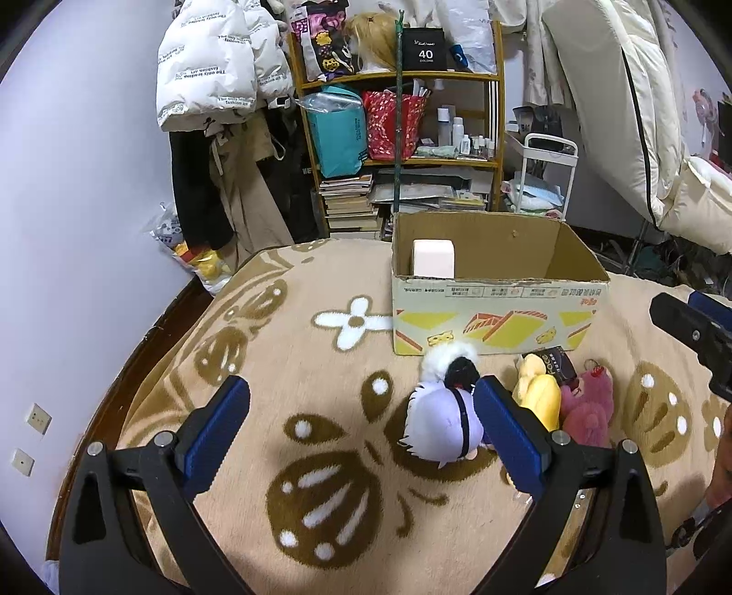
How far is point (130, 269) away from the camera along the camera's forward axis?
0.803 m

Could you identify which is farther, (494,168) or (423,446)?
(494,168)

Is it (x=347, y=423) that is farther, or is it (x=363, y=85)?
(x=363, y=85)

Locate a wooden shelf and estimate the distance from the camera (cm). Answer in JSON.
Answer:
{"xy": [403, 77], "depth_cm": 71.2}

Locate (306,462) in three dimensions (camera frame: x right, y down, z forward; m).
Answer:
(-0.054, 0.157, 0.235)

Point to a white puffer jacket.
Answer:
(206, 63)

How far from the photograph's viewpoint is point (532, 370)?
22.0cm

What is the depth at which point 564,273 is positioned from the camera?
1.047 ft

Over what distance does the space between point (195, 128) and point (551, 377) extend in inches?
36.93

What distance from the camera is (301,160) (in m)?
1.033

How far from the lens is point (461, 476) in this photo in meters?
0.212

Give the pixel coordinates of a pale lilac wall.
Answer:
(82, 192)

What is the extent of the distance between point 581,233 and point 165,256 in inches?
78.27

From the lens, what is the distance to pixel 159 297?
976mm

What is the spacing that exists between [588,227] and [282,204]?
5.035ft

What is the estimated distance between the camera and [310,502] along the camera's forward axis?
206 millimetres

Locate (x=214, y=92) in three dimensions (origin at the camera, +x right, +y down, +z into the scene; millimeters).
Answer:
(-368, -515, 491)

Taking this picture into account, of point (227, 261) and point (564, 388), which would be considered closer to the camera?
point (564, 388)

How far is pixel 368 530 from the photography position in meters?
0.187

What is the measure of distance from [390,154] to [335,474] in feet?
3.097

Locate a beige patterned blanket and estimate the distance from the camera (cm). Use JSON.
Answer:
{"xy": [293, 366], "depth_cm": 32.2}
